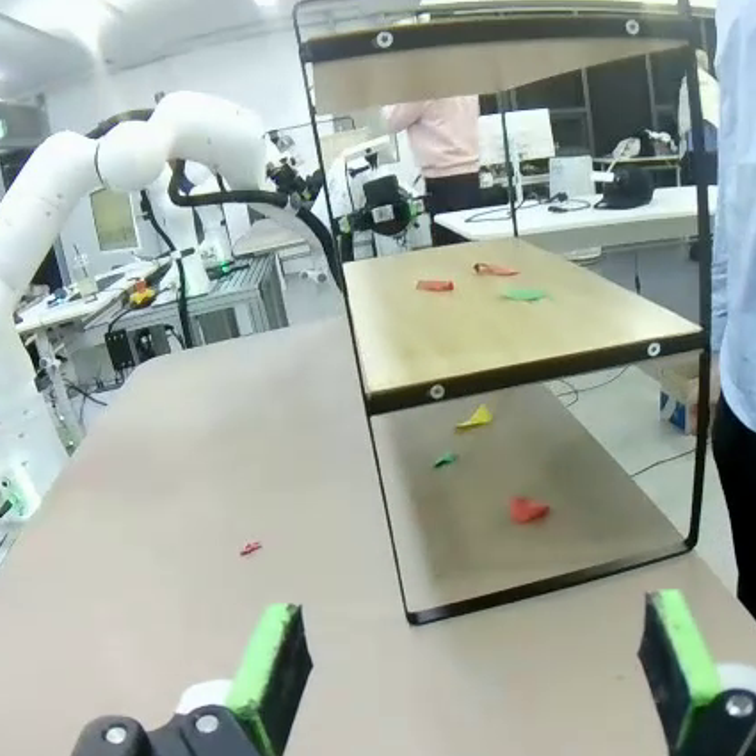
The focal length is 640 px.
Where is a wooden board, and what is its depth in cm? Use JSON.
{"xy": [468, 337], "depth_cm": 40.1}
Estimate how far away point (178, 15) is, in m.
4.040
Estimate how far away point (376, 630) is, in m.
0.401
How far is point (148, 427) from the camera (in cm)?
78.3
